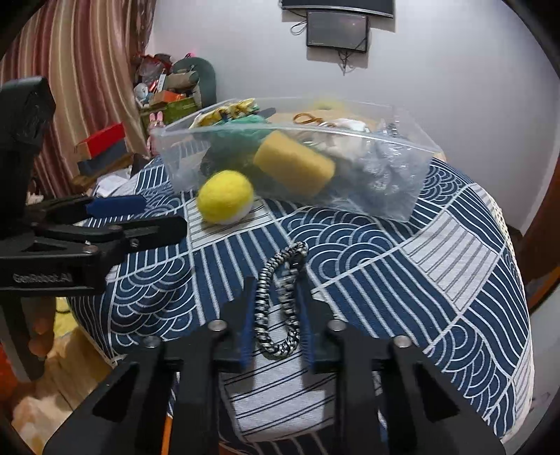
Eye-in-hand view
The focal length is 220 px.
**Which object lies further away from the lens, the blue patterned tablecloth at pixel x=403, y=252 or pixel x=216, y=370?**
the blue patterned tablecloth at pixel x=403, y=252

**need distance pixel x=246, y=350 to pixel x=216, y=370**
1.4 centimetres

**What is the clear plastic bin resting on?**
A blue and white patterned cloth

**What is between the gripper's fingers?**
It is a looped piece of black and white rope.

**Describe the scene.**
A black gripper reaches over a table covered with a blue and white patterned cloth, with a piece of black and white rope between its fingers. A yellow ball sits near a clear plastic bin filled with assorted items. Behind the table are a plain pale wall, a striped curtain and a pile of other things on the left.

